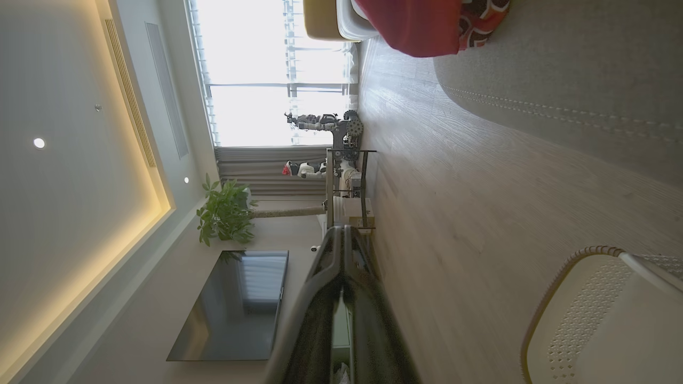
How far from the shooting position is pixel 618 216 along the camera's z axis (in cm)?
43.7

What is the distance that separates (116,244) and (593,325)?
146.53 inches

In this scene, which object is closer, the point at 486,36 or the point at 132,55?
the point at 486,36

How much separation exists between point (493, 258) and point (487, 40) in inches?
27.40

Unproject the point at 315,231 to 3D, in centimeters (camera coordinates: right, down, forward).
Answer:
(-30.8, 49.7, 336.5)

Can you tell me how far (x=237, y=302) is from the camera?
2.454m

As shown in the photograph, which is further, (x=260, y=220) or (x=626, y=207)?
(x=260, y=220)

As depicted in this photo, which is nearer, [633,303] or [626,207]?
[633,303]

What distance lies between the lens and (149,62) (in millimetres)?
3267

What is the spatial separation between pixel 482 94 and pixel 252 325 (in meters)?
2.451

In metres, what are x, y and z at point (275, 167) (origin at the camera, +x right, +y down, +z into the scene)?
(-1.016, -0.384, 4.201)

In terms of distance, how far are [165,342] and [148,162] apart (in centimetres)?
219.6

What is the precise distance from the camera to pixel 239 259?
116.91 inches

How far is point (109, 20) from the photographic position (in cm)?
269.6

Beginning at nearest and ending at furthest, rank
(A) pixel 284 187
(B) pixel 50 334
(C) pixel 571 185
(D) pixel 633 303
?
(D) pixel 633 303
(C) pixel 571 185
(B) pixel 50 334
(A) pixel 284 187

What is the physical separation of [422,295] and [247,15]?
154.63 inches

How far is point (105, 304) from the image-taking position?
2447 millimetres

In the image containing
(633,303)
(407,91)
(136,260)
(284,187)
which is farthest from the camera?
(284,187)

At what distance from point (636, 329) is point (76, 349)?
11.005ft

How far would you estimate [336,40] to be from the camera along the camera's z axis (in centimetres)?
268.4

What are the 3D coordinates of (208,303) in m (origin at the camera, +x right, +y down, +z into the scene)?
(-1.229, 1.044, 2.474)

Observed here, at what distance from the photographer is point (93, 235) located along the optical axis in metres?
2.550

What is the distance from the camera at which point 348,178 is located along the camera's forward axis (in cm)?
331.8
